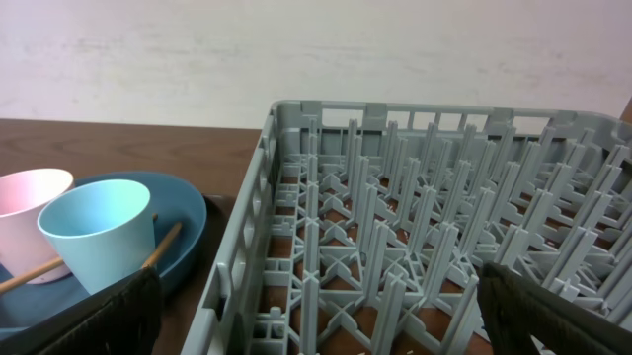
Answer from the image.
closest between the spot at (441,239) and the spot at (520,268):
the spot at (441,239)
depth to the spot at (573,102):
573 millimetres
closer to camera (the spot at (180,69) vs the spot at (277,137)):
the spot at (277,137)
